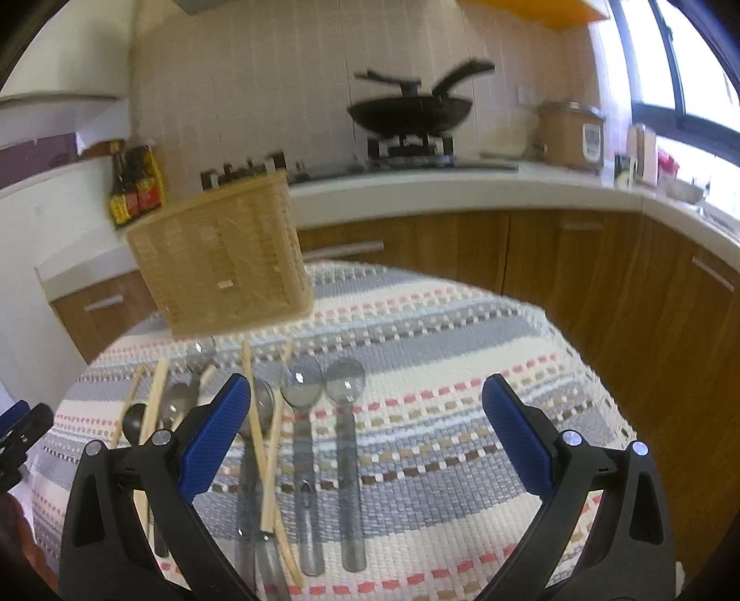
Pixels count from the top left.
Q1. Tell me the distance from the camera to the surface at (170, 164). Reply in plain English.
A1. Roughly 0.750m.

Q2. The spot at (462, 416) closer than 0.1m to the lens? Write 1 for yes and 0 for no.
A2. 0

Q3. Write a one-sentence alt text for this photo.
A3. A gripper's view of a kitchen, with spoons and chopsticks lying on a striped woven mat in front of a tan basket.

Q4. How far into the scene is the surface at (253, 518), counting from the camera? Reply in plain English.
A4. That's 0.125m.

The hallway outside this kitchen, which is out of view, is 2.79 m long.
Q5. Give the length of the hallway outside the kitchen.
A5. 2.79 m

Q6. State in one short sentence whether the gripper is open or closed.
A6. The gripper is open, with its two jaws well apart.

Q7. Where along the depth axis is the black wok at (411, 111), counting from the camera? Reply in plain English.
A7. About 0.491m.

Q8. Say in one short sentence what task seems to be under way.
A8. Utensils such as spoons and chopsticks appear to be getting sorted or put into a woven basket.

